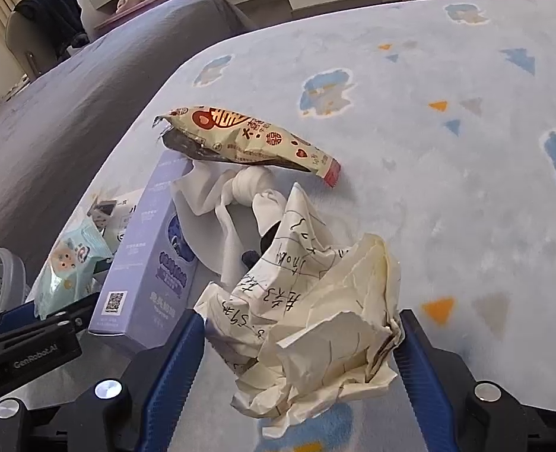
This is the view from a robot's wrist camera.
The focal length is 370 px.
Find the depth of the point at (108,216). ~9.7 inches
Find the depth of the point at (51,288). ~8.6 inches
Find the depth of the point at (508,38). ~11.6 inches
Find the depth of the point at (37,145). ~22.2 inches
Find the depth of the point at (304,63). ~15.1 inches
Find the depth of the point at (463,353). ~5.7 inches
